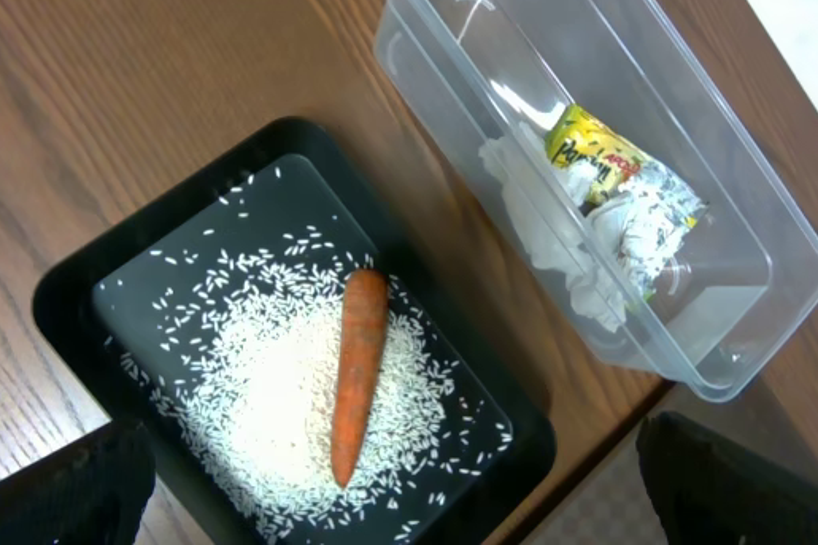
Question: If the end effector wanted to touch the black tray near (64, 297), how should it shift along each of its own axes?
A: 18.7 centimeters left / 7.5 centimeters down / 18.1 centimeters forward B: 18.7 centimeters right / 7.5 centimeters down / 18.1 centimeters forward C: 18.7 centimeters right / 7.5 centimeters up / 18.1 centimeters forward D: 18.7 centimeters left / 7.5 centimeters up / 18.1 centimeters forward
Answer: A

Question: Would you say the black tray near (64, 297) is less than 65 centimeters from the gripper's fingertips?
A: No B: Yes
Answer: B

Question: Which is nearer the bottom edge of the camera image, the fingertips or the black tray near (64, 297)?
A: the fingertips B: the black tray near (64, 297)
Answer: A

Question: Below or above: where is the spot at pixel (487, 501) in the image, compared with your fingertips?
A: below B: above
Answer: A

